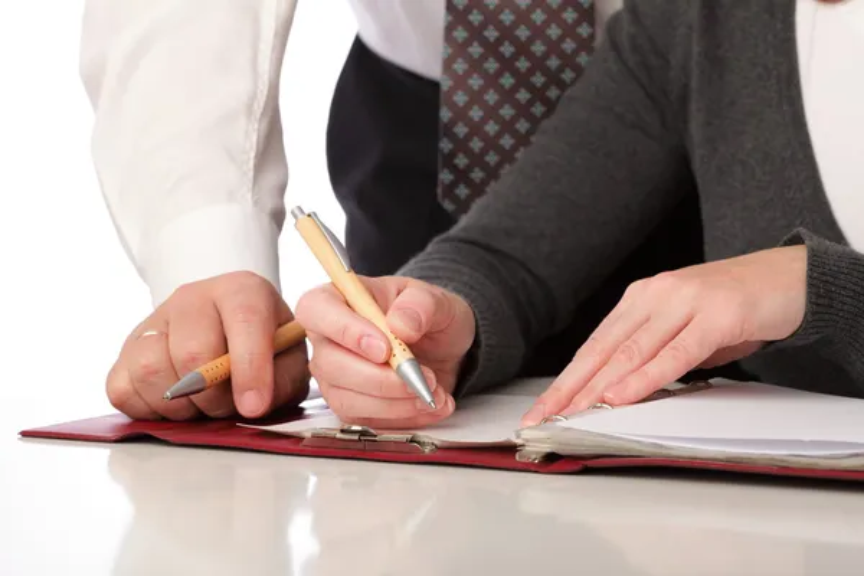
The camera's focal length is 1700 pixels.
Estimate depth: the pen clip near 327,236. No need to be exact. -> Roughly 99 centimeters
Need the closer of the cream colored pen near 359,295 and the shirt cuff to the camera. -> The cream colored pen
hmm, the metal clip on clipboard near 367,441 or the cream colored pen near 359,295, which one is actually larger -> The cream colored pen
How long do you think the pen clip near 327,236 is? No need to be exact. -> Roughly 5 centimeters
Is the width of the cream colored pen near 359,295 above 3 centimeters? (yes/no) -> No
